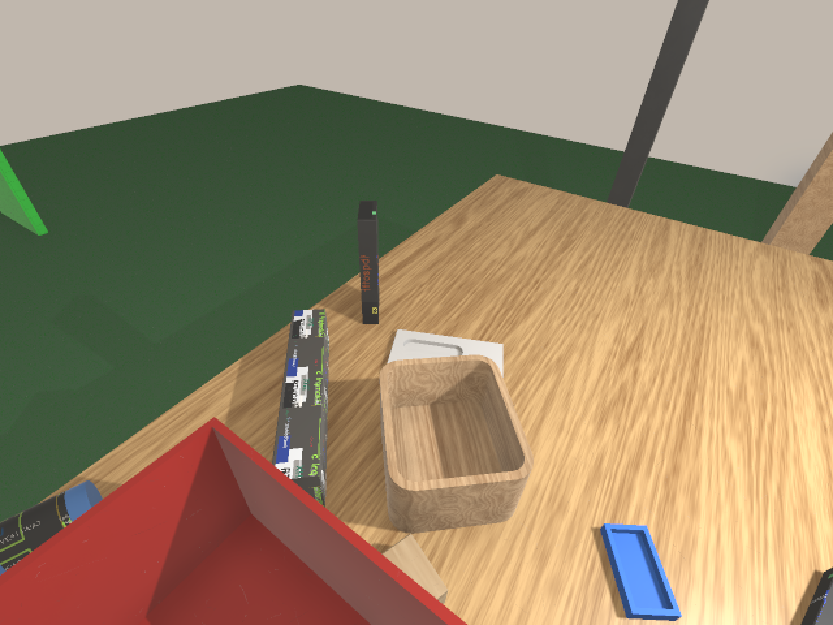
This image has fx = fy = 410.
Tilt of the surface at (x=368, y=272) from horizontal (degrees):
90 degrees
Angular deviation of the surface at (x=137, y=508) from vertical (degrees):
0 degrees
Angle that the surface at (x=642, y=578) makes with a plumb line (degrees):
90 degrees
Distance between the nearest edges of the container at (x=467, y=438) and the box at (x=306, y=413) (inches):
2in
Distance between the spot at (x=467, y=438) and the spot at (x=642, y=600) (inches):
8in
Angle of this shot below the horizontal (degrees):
39 degrees
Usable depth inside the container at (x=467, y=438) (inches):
3in
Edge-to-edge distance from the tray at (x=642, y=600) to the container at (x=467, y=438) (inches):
3in
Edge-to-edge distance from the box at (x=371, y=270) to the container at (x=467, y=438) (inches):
6in
